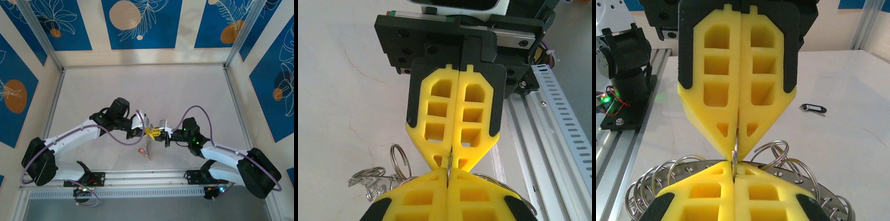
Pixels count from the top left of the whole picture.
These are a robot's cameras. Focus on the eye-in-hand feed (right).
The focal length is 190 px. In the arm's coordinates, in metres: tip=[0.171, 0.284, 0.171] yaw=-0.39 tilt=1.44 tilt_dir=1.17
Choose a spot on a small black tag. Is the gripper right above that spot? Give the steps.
Small black tag: pixel (813, 108)
Going straight down, the gripper lands at: (734, 172)
Error right in the picture ~ 0.173 m
Error up in the picture ~ 0.270 m
Picture right, in the arm's axes = (cos(yaw), sin(yaw)) = (cos(-0.39), sin(-0.39)) = (0.925, -0.380)
Picture up, in the arm's axes = (-sin(yaw), cos(yaw)) = (0.380, 0.925)
Move = error right * picture right + error up * picture up = 0.173 * (0.925, -0.380) + 0.270 * (0.380, 0.925) = (0.263, 0.184) m
New position = tip + move = (0.171, 0.284) + (0.263, 0.184) = (0.434, 0.468) m
Distance to move = sqrt(0.263**2 + 0.184**2) = 0.321 m
Lined up (within 0.02 m)? 0.321 >= 0.02, so no
